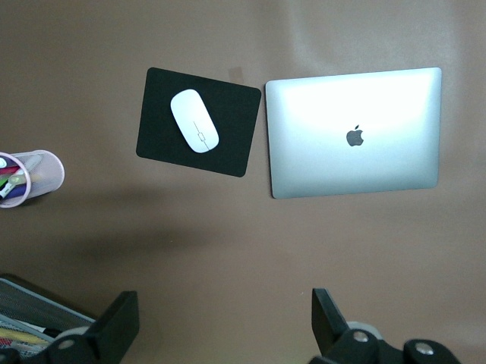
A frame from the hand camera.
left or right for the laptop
Right.
